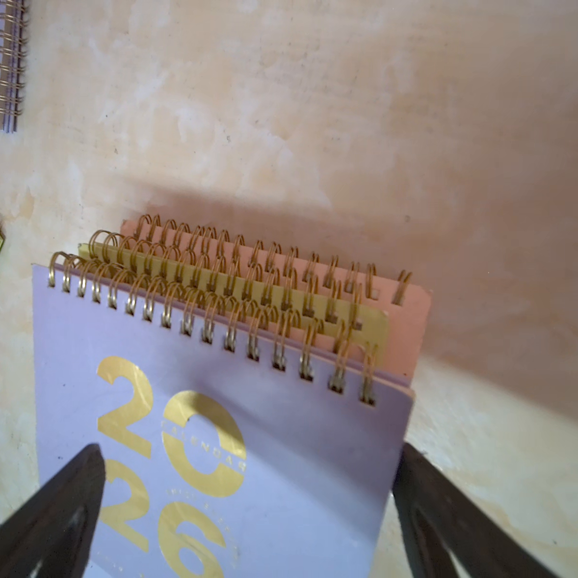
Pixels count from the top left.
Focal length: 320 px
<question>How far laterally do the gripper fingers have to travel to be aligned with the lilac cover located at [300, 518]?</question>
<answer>right: 1.8 cm</answer>
